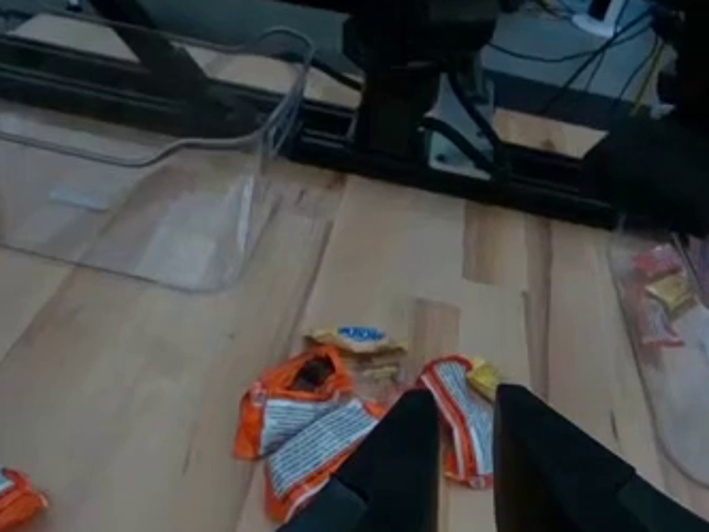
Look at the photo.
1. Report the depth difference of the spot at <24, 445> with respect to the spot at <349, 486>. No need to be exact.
0.24 m
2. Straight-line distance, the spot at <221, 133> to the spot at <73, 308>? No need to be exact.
0.21 m
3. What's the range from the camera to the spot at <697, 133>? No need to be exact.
0.31 m
